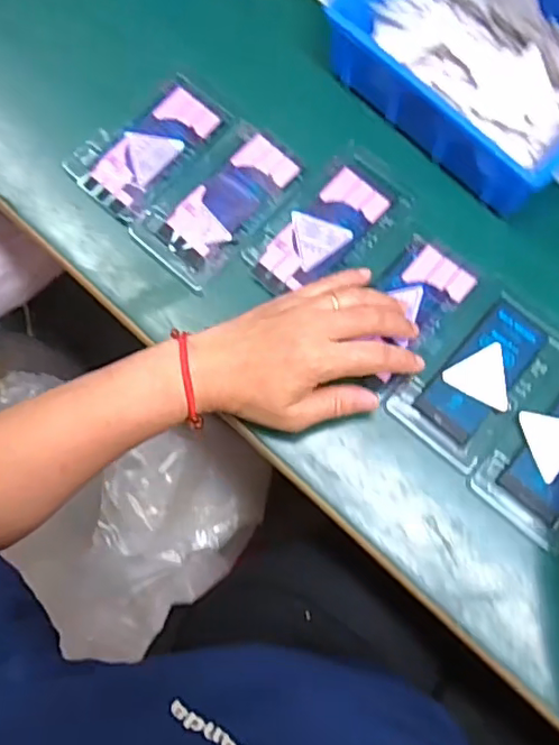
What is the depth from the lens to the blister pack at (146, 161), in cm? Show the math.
Edges: (197, 91), (92, 198)
Physical size across the view ~ 11.5 cm
Size in pixels = sqrt((197 - 92)**2 + (198 - 91)**2) = 150 px
Focal length ~ 640 px
Depth = focal length * physical size / size in pixels = 640 * 11.5 / 150 = 49.1 cm
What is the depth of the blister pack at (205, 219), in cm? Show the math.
Edges: (273, 141), (162, 264)
Physical size across the view ~ 12.4 cm
Size in pixels = sqrt((273 - 162)**2 + (264 - 141)**2) = 166 px
Depth = focal length * physical size / size in pixels = 640 * 12.4 / 166 = 47.8 cm
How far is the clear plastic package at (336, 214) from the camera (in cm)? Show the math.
Edges: (264, 289), (385, 170)
Physical size across the view ~ 12.4 cm
Size in pixels = sqrt((385 - 264)**2 + (289 - 170)**2) = 170 px
Depth = focal length * physical size / size in pixels = 640 * 12.4 / 170 = 46.7 cm
